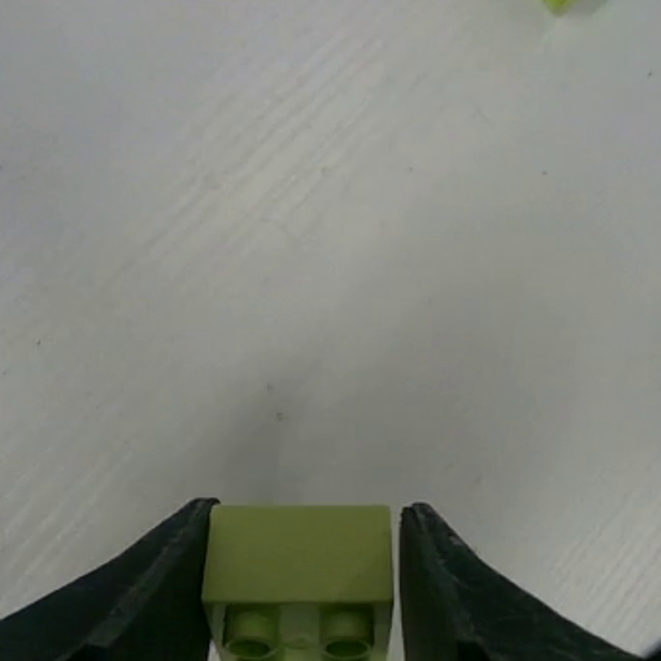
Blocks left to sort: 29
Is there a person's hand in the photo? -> No, there isn't one.
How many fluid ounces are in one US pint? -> There are 16 fluid ounces in one US pint.
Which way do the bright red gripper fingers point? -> The fingers are black, not red.
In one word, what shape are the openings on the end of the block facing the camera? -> Round
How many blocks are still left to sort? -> There are 29 blocks left to sort.
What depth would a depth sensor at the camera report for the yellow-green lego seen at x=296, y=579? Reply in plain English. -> 4.9 inches.
